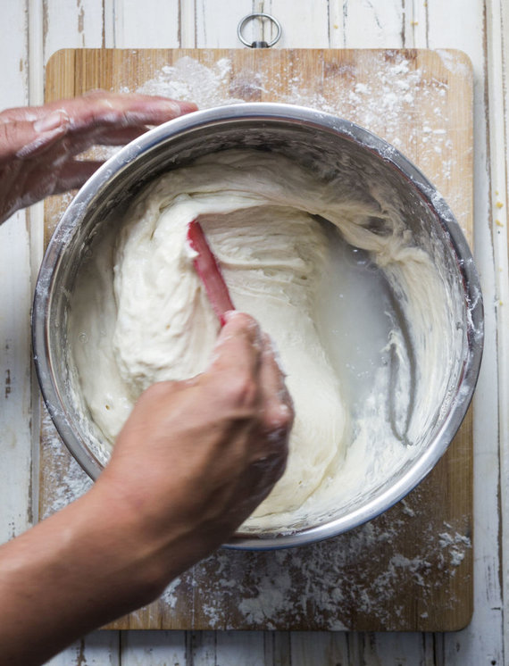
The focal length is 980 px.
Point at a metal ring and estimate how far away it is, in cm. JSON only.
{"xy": [260, 17], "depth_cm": 71.4}
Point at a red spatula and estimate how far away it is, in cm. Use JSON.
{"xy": [209, 271], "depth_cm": 66.2}
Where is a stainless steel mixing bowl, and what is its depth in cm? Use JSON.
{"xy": [314, 154], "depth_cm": 64.7}
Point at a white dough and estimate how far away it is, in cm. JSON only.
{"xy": [276, 295], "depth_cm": 70.3}
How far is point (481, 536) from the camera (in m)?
0.70
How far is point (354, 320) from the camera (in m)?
0.71
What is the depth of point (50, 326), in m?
0.61
